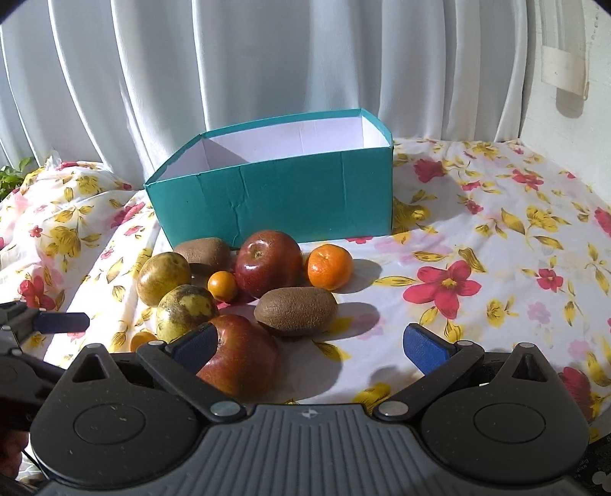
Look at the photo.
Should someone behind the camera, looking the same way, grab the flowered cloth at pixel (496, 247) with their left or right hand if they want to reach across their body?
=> left
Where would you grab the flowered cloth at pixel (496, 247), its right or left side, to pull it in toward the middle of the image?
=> left
